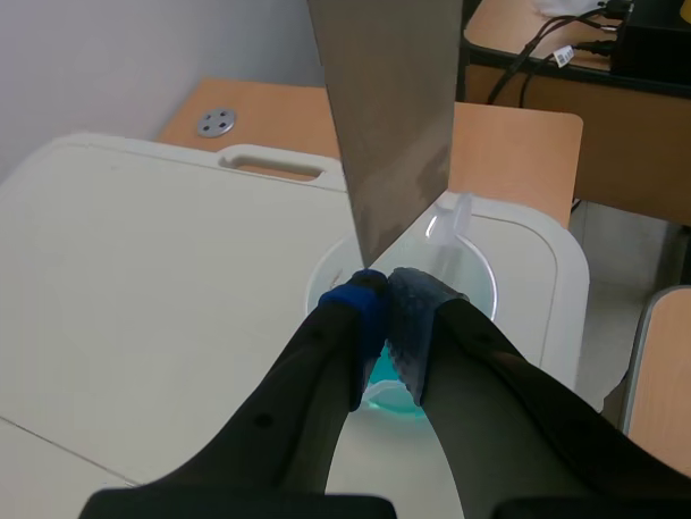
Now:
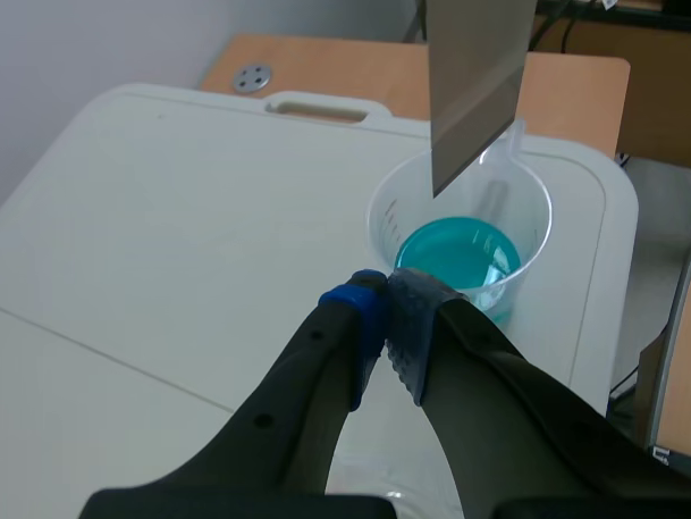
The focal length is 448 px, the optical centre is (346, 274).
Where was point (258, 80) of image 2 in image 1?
[222, 124]
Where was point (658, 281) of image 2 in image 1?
[618, 324]
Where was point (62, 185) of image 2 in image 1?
[0, 237]
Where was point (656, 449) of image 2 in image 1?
hidden
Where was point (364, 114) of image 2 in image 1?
[319, 171]
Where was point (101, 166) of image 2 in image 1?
[44, 217]
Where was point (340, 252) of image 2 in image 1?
[288, 317]
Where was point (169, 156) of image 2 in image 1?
[117, 209]
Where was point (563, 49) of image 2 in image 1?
[521, 103]
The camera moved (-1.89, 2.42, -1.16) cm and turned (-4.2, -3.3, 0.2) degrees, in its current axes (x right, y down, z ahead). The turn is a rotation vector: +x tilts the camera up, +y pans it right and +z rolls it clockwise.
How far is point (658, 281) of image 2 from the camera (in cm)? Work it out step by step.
In image 1: (618, 324)
Lens distortion: small
With the camera's turn undone = (618, 324) rotated by (4.2, 3.3, -0.2) degrees = (653, 291)
Disparity in y = 291 - 281 = 10 px
Pixels from centre = 291 - 274 = 17 px
Depth = (focal length × move down - pixels from centre × move ahead) / disparity = (448 × 2.42 - 17 × (-1.16)) / 10 = (1084.16 - (-19.72)) / 10 = 1103.88 / 10 = 110.4 cm
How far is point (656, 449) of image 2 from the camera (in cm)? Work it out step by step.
In image 1: hidden, so can't triangulate
Depth by eye ≈ 41.9 cm
